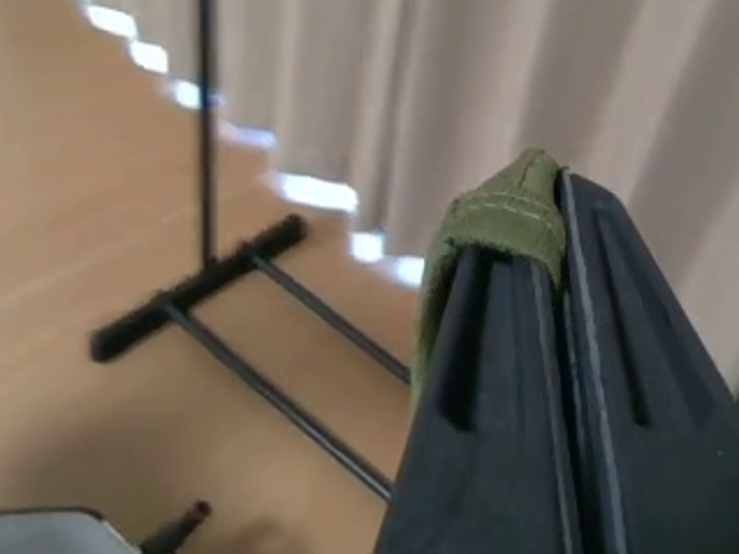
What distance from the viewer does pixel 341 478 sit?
38.49 inches

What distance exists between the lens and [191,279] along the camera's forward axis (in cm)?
115.3

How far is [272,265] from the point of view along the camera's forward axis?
118.8 centimetres

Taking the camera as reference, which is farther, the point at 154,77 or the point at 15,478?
the point at 154,77

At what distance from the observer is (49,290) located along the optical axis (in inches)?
45.42

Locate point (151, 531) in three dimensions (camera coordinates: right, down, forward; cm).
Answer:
(-24.3, 29.0, 93.3)

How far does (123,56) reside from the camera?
1.505 metres

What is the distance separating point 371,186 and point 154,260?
13.58 inches

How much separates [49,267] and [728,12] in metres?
0.980

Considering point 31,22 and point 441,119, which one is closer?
point 441,119

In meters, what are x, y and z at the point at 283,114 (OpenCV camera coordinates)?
(-0.130, -0.254, 1.205)

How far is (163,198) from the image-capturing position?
127.7 cm

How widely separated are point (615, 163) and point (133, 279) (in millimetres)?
711

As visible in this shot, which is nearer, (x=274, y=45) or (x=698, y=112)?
(x=698, y=112)

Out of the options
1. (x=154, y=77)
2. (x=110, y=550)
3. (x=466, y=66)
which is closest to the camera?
(x=110, y=550)

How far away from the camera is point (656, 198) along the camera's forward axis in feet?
2.892

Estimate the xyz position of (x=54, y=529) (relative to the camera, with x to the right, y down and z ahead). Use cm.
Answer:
(-25.7, 20.8, 69.0)

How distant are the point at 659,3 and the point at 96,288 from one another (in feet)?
2.816

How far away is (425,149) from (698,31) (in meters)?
0.435

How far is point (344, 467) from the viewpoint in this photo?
0.991 m

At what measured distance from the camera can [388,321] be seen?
113.7 centimetres

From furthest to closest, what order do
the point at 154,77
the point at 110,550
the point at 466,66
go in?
the point at 154,77, the point at 466,66, the point at 110,550

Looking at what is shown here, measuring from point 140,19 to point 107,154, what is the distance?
240 millimetres
